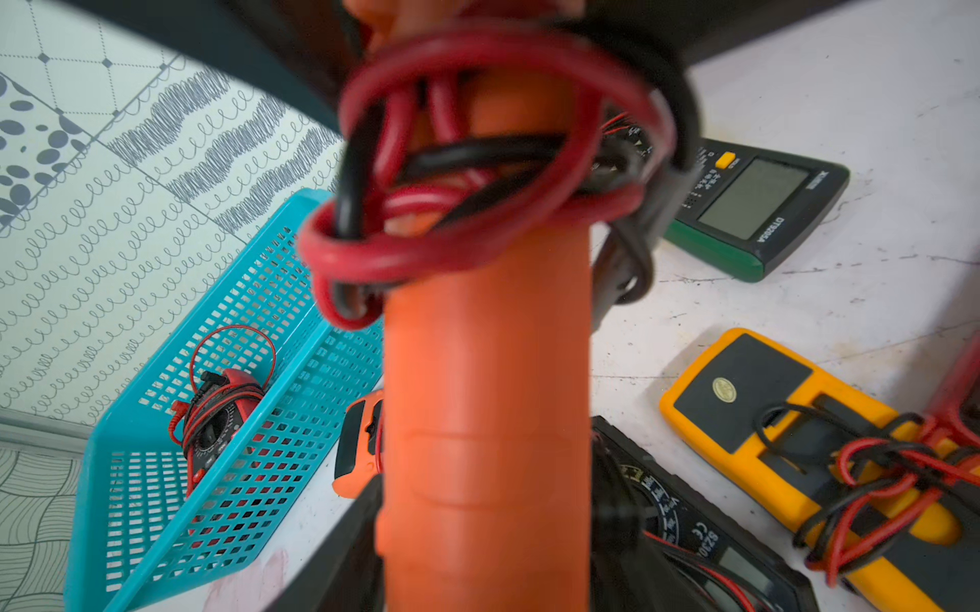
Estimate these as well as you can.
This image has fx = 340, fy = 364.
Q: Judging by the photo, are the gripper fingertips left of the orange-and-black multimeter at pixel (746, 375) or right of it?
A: left
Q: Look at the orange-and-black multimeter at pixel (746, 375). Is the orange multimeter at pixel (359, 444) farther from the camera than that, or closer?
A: farther
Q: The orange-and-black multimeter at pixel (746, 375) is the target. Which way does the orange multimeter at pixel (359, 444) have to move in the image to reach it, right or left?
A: right
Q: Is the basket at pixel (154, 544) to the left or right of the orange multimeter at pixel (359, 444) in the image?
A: left
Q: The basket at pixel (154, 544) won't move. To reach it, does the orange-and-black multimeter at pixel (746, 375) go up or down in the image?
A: down
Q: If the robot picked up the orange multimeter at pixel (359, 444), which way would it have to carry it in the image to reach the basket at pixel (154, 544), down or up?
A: down
